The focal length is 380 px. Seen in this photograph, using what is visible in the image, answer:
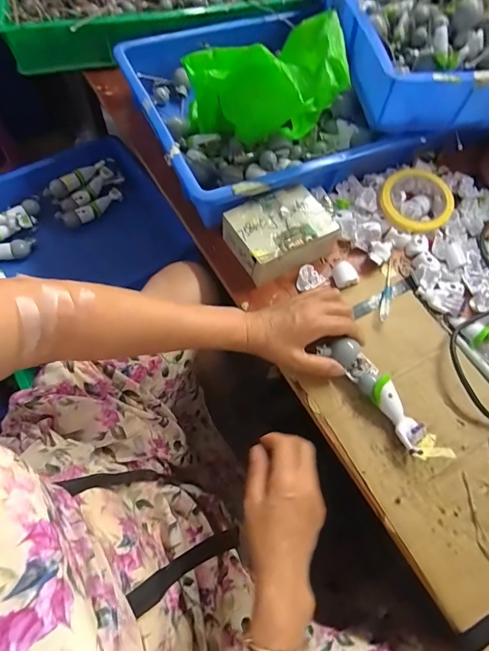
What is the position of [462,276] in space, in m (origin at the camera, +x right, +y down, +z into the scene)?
(0.287, -0.064, 0.506)

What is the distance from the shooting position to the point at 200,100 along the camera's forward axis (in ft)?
1.815

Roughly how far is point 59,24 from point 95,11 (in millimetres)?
64

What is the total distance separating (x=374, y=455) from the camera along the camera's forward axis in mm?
406

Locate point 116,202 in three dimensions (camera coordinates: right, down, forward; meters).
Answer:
(-0.277, -0.265, 0.831)

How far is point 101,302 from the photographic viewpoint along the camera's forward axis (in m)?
0.344

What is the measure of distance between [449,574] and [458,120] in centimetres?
54.9

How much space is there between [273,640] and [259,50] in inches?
22.86

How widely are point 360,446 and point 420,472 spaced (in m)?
0.064

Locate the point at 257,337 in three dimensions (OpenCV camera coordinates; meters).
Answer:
(0.014, 0.013, 0.417)

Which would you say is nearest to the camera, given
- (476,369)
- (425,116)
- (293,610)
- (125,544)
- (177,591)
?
(293,610)

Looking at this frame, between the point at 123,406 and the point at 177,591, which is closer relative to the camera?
the point at 177,591

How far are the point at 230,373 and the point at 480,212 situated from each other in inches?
23.20

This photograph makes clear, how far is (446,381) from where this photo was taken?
44.6 centimetres

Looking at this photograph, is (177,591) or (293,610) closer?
(293,610)

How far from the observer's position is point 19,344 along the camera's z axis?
0.999ft

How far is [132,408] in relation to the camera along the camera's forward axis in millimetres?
470

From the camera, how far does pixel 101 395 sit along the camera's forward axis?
0.457 metres

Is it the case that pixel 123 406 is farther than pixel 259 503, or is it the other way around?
pixel 123 406

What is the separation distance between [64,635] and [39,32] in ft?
2.658

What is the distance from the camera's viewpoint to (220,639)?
388 mm

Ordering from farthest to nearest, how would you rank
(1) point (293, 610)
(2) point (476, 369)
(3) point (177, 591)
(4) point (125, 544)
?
(2) point (476, 369) → (3) point (177, 591) → (4) point (125, 544) → (1) point (293, 610)

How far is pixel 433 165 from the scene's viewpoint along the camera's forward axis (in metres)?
0.607
